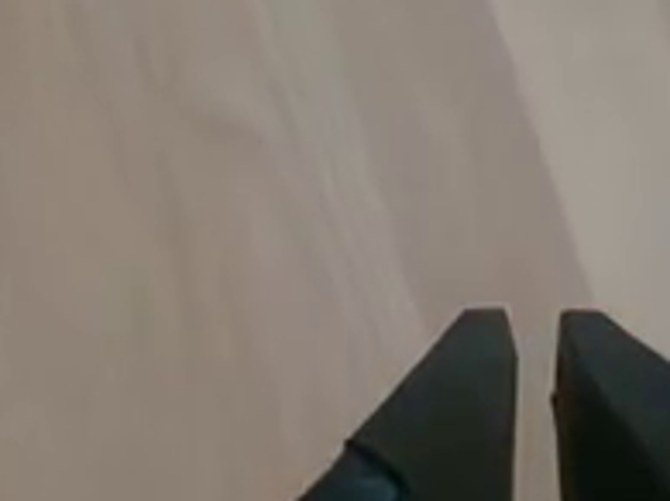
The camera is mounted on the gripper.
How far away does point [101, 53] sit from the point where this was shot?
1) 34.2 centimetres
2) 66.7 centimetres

1) 34.2 centimetres

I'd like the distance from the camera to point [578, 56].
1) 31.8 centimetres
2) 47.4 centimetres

1) 31.8 centimetres

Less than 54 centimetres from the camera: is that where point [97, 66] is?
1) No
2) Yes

2) Yes

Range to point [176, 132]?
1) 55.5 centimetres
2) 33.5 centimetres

2) 33.5 centimetres

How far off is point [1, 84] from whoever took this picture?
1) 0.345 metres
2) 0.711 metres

1) 0.345 metres

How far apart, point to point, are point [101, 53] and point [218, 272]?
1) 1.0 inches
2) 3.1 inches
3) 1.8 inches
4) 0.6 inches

2) 3.1 inches

